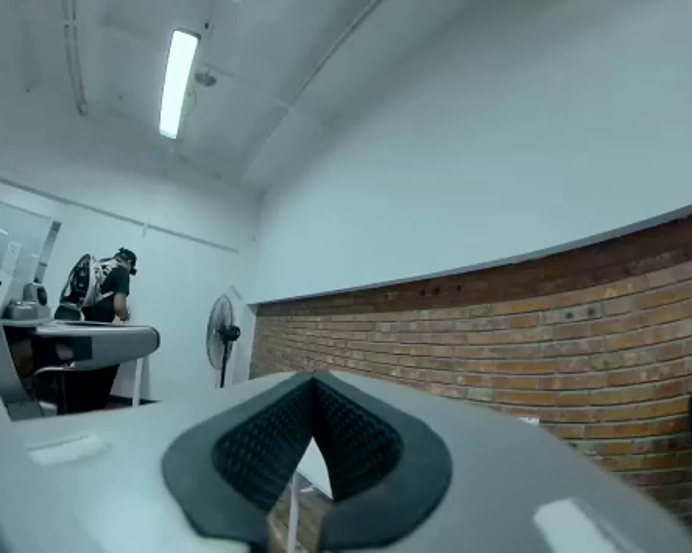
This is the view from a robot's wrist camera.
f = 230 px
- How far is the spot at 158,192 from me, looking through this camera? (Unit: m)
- I'd say 2.409 m.
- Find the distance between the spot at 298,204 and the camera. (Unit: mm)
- 2403 mm or so.
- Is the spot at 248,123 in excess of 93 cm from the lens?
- yes
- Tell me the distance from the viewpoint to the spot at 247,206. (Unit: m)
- About 3.277 m.
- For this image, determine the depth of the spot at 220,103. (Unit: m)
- That's 1.907 m.
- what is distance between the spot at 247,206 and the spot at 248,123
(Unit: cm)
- Just about 132.8 cm.
